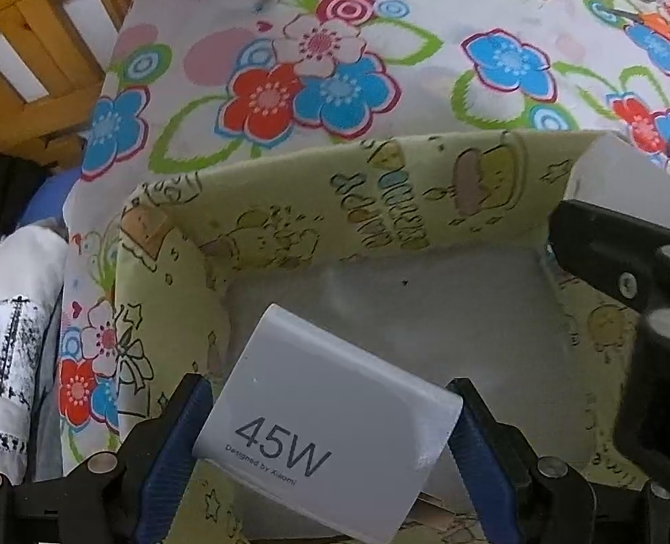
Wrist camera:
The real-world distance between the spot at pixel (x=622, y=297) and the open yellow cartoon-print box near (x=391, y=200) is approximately 9.7 centimetres.
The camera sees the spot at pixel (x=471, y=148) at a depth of 13.4 centimetres.
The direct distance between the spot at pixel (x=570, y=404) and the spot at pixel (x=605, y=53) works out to 31.0 centimetres.
